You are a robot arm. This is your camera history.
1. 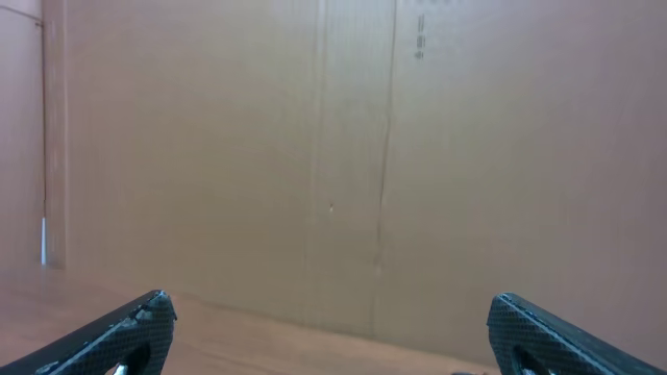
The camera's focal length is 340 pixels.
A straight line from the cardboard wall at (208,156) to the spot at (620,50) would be 76.4 cm long.
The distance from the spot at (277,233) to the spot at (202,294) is 24.0 cm.
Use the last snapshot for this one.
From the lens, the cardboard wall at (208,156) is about 73.9 cm away.
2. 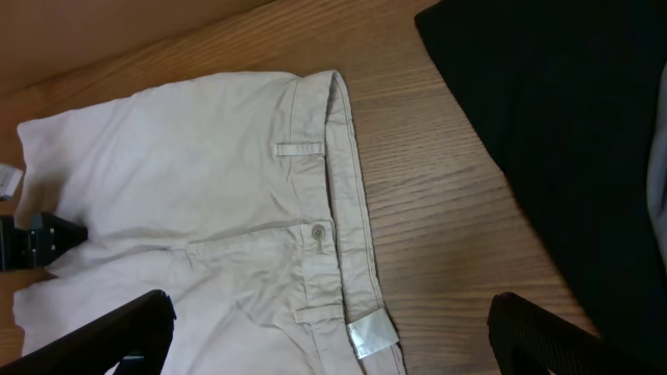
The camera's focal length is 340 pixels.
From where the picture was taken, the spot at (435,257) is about 35.0 cm away.
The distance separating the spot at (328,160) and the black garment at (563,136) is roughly 23.4 cm.
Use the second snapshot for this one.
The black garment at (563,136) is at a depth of 31.3 cm.
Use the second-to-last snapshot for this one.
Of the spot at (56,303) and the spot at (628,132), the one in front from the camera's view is the spot at (628,132).
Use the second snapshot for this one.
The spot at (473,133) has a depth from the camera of 35.0 cm.
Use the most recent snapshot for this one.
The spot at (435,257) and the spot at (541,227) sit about 10.2 cm from each other.
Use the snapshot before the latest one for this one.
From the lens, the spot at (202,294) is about 76.5 cm away.
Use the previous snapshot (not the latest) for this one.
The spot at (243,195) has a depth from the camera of 72.1 cm.
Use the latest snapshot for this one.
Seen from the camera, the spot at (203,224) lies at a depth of 43.1 cm.
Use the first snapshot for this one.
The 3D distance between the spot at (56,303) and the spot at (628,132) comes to 110.7 cm.
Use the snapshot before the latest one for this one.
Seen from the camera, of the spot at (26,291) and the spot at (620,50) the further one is the spot at (26,291).
